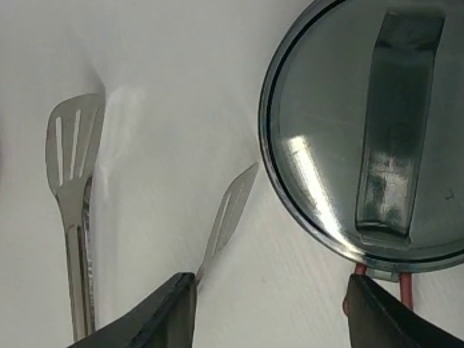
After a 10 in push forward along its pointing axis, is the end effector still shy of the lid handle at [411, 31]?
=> No
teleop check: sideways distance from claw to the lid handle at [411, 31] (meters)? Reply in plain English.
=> The left/right gap between the gripper fingers and the lid handle at [411, 31] measures 0.056 m right.
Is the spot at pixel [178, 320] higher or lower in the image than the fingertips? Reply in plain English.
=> In the image, the spot at pixel [178, 320] appears lower than the fingertips.
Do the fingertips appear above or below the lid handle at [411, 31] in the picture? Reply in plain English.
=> In the picture, the fingertips are below the lid handle at [411, 31].
